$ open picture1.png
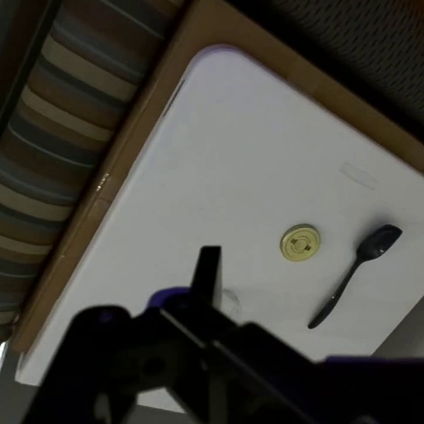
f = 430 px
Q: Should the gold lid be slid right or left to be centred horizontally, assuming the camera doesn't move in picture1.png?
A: left
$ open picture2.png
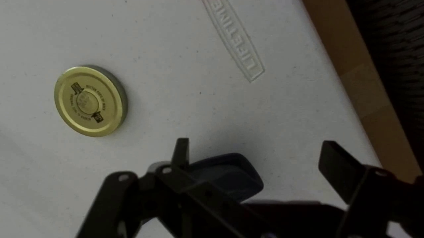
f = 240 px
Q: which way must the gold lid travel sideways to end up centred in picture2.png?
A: right
